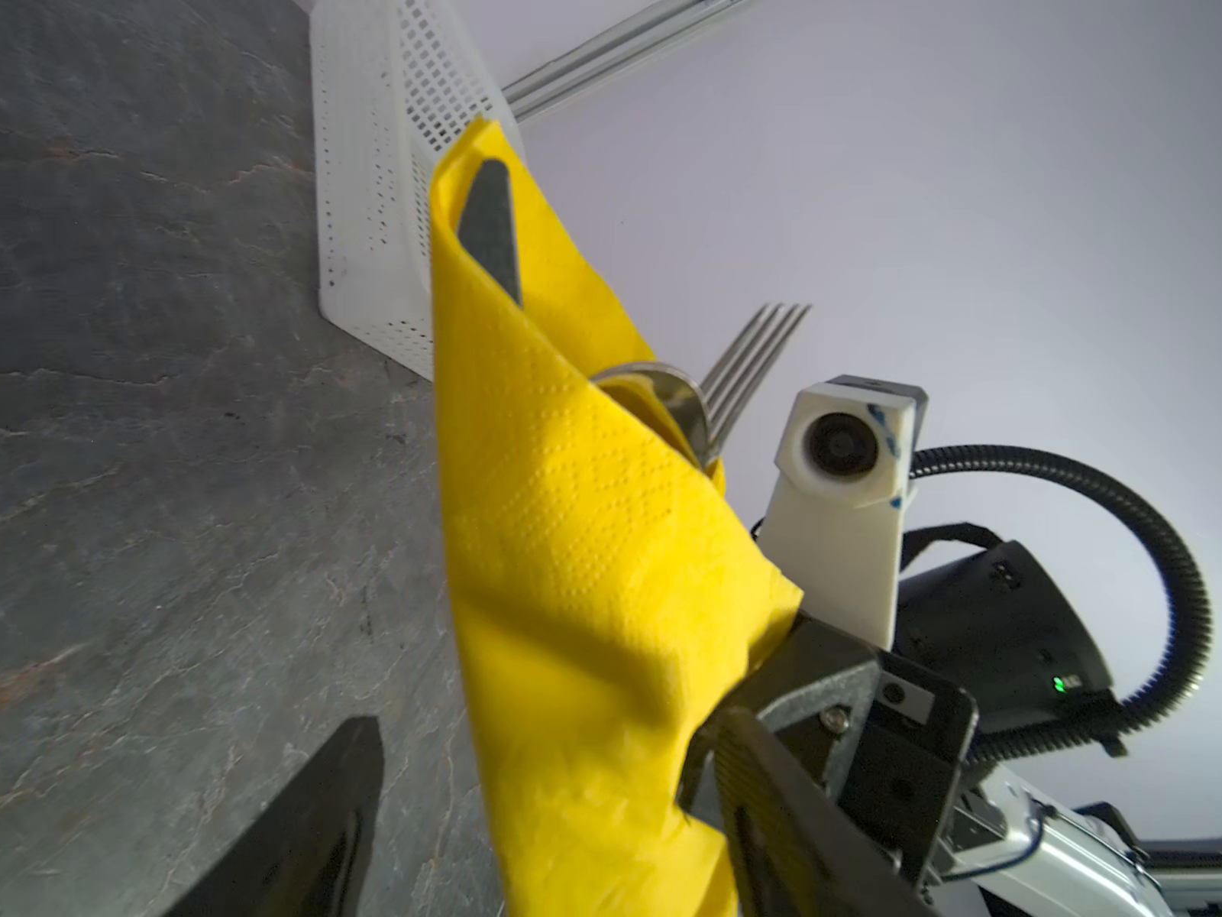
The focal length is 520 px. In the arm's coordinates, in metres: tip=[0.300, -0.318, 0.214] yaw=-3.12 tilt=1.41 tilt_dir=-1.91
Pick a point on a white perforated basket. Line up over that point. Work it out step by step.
White perforated basket: at (401, 78)
Where the gripper would land: (513, 751)
Error right in the image ≈ -0.038 m
Error up in the image ≈ 0.355 m
Image right, in the arm's axes = (cos(yaw), sin(yaw)) = (cos(-3.12), sin(-3.12)) = (-1.000, -0.022)
Image up, in the arm's axes = (-sin(yaw), cos(yaw)) = (0.022, -1.000)
Move = error right · image right + error up · image up = -0.038 · (-1.000, -0.022) + 0.355 · (0.022, -1.000) = (0.046, -0.354) m
New position = tip + move = (0.300, -0.318) + (0.046, -0.354) = (0.346, -0.672) m
Distance to move = √(0.046² + (-0.354)²) = 0.357 m
Lined up already (within 0.02 m)? 0.357 ≥ 0.02, so no
